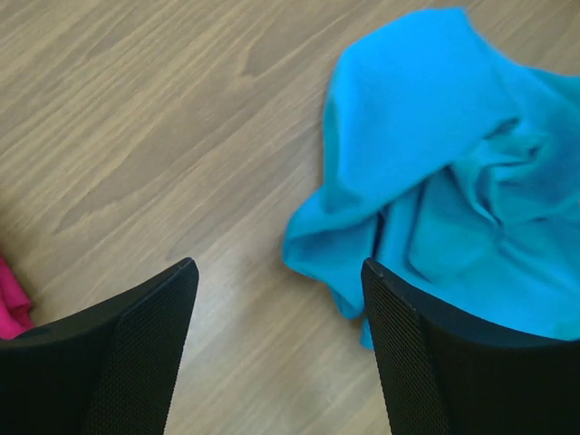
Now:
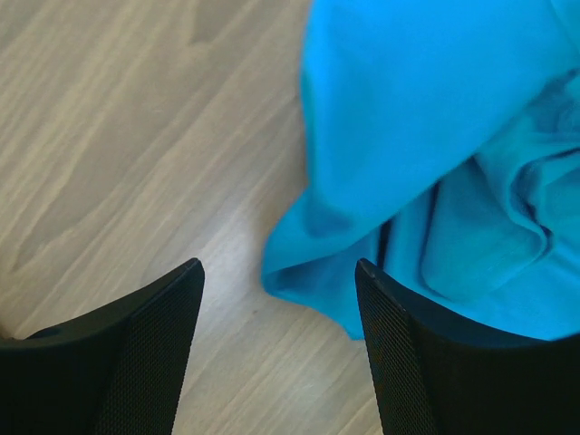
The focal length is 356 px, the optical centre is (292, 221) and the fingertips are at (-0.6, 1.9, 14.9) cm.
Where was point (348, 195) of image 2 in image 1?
[360, 182]
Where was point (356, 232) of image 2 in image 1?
[363, 208]
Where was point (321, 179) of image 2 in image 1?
[341, 170]
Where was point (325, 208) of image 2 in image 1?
[342, 191]
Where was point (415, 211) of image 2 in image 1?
[405, 209]
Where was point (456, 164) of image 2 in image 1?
[438, 167]
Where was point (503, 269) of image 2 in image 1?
[468, 253]
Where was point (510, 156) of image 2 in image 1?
[475, 163]
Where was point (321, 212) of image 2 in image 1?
[337, 195]
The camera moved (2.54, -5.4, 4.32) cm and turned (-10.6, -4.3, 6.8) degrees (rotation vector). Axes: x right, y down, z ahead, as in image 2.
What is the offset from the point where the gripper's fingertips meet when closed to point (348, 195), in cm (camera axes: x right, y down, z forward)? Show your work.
Match in image 1: (360, 182)
Lens distortion: small
With the camera's turn undone = (360, 182) rotated by (10.6, 4.3, -6.8) degrees = (382, 102)
Parallax in y = 102 − 195 = -93 px
Pixels from centre = 102 − 221 = -119 px
Depth = (focal length × move down − pixels from centre × move ahead) / parallax = (356 × (-5.4) − (-119) × 4.32) / (-93) = (-1922.4 − (-514.08)) / (-93) = -1408.32 / (-93) = 15.1 cm
Right of the camera = (x − centre x) × depth / focal length = (348 − 292) × 15.1 / 356 = 2.4 cm
Down from the camera = (y − centre y) × depth / focal length = (195 − 221) × 15.1 / 356 = -1.1 cm
From the fingertips = (right, down, depth) − fingertips = (2.4, -1.1, 15.1) − (-0.6, 1.9, 14.9) = (3.0, -3.0, 0.2) cm
Between the fingers? no
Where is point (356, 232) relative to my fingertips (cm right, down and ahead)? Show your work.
Match in image 1: (363, 208)
Lens distortion: small
With the camera's turn undone = (363, 208) rotated by (10.6, 4.3, -6.8) degrees = (387, 130)
Parallax in y = 130 − 232 = -102 px
Pixels from centre = 130 − 221 = -91 px
Depth = (focal length × move down − pixels from centre × move ahead) / parallax = (356 × (-5.4) − (-91) × 4.32) / (-102) = (-1922.4 − (-393.12)) / (-102) = -1529.28 / (-102) = 15.0 cm
Right of the camera = (x − centre x) × depth / focal length = (356 − 292) × 15.0 / 356 = 2.7 cm
Down from the camera = (y − centre y) × depth / focal length = (232 − 221) × 15.0 / 356 = 0.5 cm
From the fingertips = (right, down, depth) − fingertips = (2.7, 0.5, 15.0) − (-0.6, 1.9, 14.9) = (3.3, -1.4, 0.1) cm
Between the fingers? maybe
